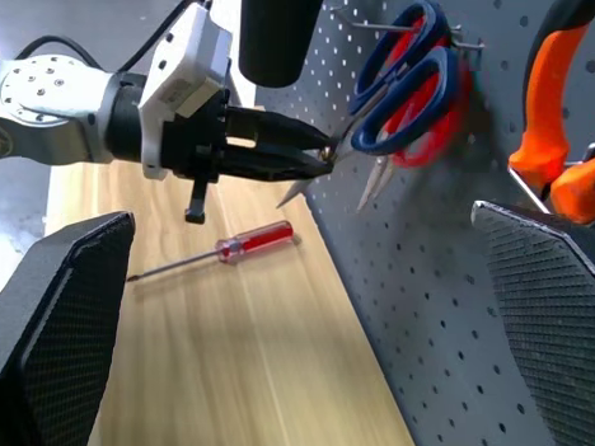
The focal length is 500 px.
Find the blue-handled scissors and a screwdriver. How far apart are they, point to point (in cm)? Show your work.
Blue-handled scissors: pixel (408, 71), depth: about 28.0 cm
Screwdriver: pixel (230, 249), depth: about 50.8 cm
Difference in the image plane: about 17.0 cm
Depth difference = 50.8 - 28.0 = 22.8 cm
Straight-line distance = sqrt(difference in the image plane^2 + depth difference^2) = sqrt(17.0^2 + 22.8^2) = 28.4 cm
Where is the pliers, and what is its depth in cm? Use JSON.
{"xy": [577, 189], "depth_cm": 19.0}
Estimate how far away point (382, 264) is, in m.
0.428
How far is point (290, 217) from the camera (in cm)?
56.4
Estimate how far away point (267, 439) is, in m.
0.375
